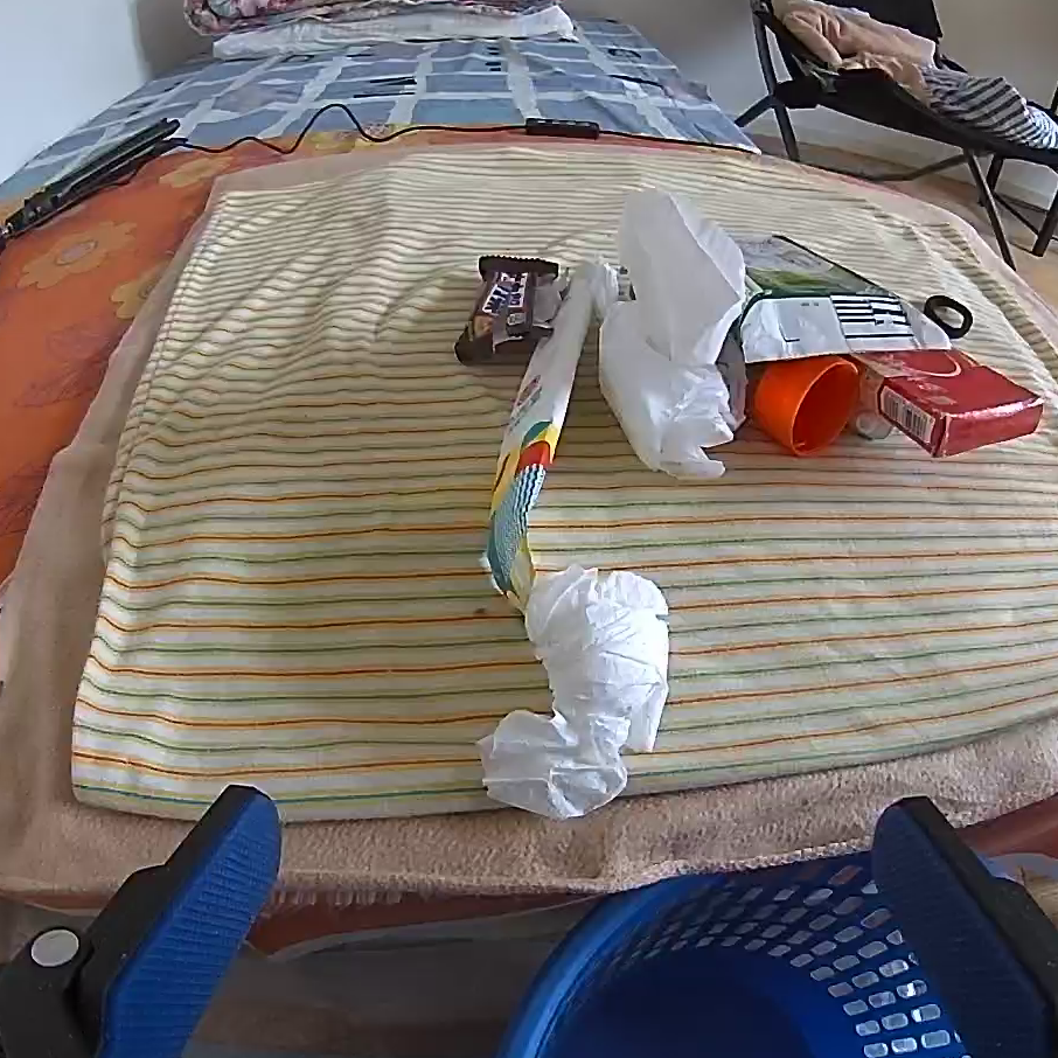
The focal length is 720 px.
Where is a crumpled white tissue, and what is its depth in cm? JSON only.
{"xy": [585, 693], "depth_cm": 18.6}
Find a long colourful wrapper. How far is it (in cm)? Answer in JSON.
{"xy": [527, 465], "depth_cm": 22.6}
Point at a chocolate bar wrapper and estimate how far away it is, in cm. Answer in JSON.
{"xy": [509, 310], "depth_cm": 29.9}
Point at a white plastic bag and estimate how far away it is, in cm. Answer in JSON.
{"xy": [673, 336], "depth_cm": 22.6}
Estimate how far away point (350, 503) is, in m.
0.253
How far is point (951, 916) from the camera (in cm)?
7.8
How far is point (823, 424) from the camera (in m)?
0.294
